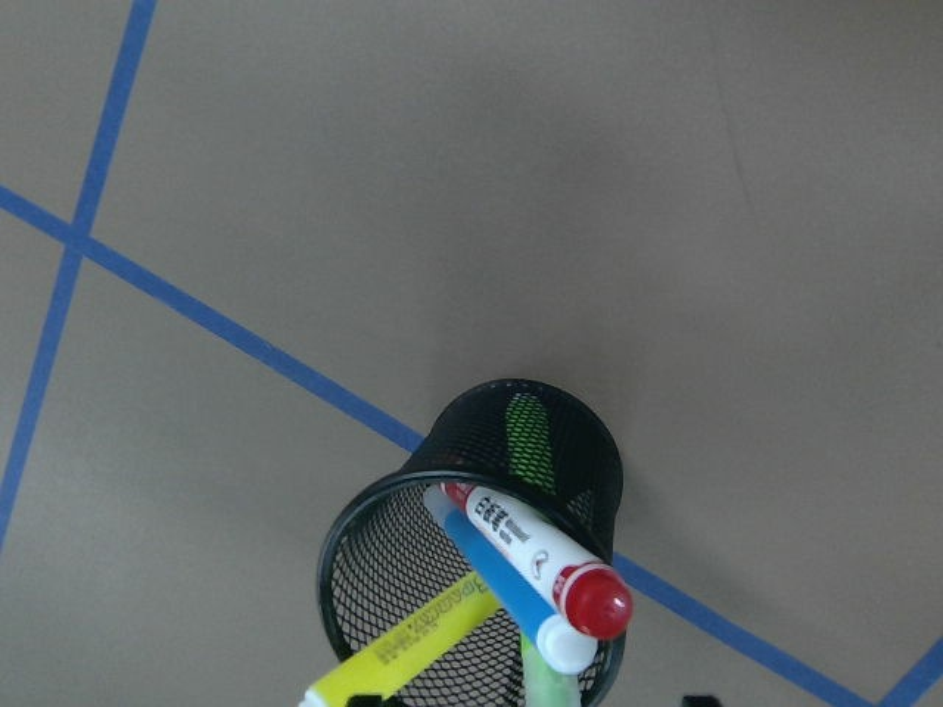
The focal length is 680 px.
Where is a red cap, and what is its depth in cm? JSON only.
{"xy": [597, 600], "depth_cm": 14.5}
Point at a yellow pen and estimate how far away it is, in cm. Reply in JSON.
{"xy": [417, 641], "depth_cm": 20.4}
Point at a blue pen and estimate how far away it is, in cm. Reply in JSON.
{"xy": [568, 648], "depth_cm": 15.7}
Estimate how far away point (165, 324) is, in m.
0.306
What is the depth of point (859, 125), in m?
0.222
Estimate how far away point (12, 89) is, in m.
0.295
